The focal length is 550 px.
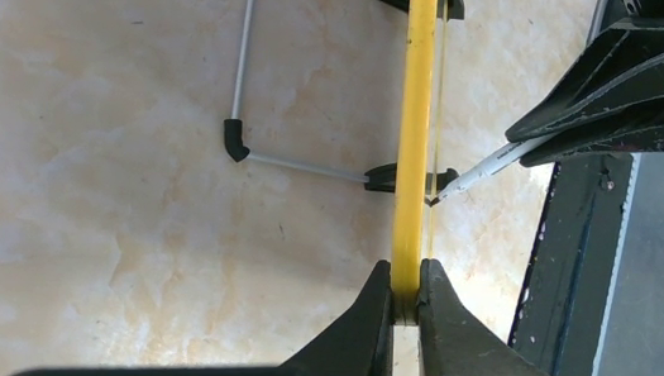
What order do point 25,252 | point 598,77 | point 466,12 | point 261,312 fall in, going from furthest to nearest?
point 466,12 → point 261,312 → point 25,252 → point 598,77

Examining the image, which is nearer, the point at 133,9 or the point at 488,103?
the point at 133,9

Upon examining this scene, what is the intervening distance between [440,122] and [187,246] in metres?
0.223

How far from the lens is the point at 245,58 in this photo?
35.7 centimetres

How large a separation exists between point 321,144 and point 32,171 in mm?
167

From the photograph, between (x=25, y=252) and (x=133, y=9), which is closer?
(x=25, y=252)

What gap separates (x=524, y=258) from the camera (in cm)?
47.4

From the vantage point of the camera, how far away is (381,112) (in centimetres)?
40.9

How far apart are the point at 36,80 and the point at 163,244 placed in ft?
0.340

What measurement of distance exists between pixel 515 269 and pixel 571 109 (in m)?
0.243

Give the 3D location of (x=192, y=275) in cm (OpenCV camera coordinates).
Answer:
(-7.8, 5.0, 32.4)

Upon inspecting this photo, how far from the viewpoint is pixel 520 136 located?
11.02 inches

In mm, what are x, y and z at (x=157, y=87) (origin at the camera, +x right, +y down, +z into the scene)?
(-97, -56, 327)

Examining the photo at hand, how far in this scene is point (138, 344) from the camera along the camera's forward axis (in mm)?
305

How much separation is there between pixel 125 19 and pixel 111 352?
7.09 inches

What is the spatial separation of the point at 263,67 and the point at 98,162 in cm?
11.6

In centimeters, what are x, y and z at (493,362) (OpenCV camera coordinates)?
(2.4, 2.6, 7.9)

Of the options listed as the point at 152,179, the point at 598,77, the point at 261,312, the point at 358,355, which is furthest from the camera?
the point at 261,312

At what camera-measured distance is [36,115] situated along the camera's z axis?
295 millimetres

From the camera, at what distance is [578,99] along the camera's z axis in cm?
26.5

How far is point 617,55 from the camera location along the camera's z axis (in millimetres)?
260

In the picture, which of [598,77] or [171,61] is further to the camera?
[171,61]

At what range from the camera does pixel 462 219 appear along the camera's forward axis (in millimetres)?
440
